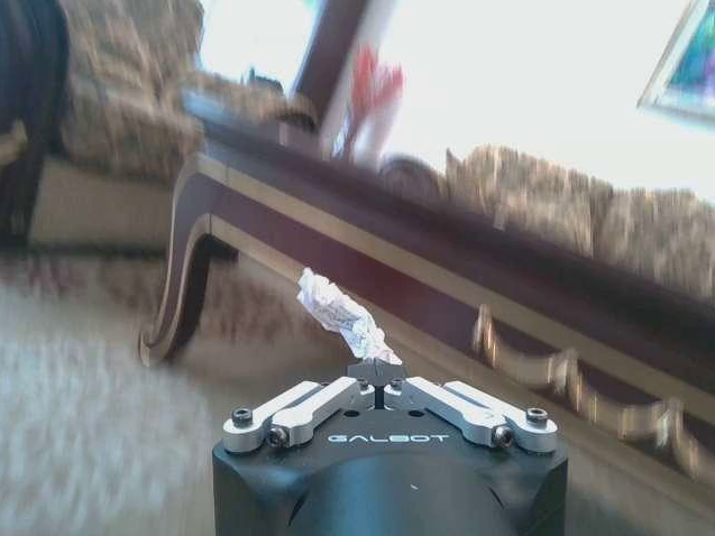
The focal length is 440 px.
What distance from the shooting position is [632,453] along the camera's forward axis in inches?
18.16

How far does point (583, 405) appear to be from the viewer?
18.89 inches

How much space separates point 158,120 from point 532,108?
6.349ft

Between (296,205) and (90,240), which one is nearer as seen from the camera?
(296,205)

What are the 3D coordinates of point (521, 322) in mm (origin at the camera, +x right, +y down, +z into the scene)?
(189, 63, 506)

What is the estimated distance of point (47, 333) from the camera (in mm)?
801

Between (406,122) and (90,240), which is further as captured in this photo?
(406,122)

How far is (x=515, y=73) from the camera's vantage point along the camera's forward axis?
234.3cm

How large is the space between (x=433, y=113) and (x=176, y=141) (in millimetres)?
1788

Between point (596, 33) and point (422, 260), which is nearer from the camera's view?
point (422, 260)

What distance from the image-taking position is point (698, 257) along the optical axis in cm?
174.9

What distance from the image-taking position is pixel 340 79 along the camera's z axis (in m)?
2.844

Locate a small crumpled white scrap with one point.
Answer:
(336, 310)

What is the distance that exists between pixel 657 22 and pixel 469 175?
3.998 feet

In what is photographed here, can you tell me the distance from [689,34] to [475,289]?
89.68 inches

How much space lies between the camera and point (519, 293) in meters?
0.507

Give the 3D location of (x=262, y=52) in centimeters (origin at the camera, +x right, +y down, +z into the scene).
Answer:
(-58.9, -133.7, 269.6)

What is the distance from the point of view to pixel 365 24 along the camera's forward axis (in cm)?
276.8
